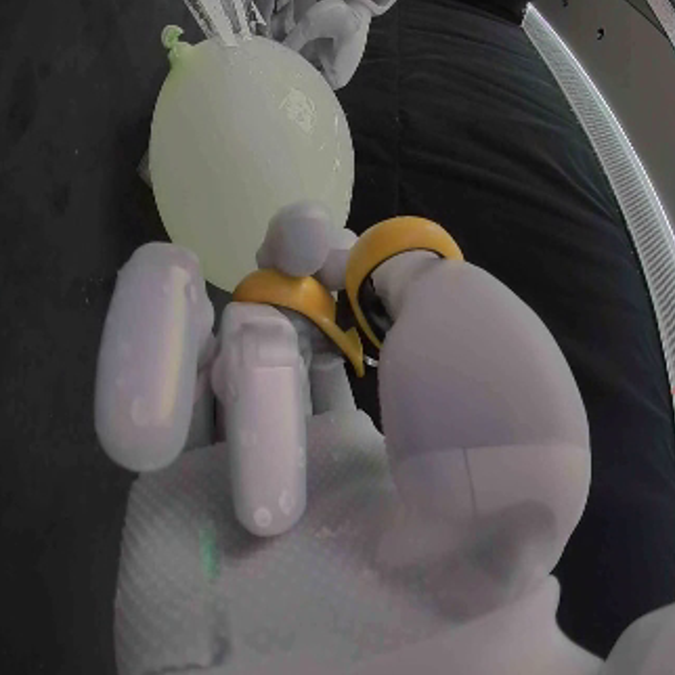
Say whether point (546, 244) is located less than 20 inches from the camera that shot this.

nope

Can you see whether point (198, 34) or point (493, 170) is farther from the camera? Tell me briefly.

Point (493, 170), by depth.

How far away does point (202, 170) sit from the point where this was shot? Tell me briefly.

Around 5.7 inches.

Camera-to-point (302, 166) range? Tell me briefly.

6.1 inches.

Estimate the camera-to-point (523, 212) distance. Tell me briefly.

Estimated at 36.6 inches.

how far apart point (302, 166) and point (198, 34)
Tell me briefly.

7.2 inches or so.

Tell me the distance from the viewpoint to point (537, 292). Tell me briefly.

Estimated at 33.2 inches.

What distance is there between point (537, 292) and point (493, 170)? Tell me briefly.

The distance is about 18.0 inches.

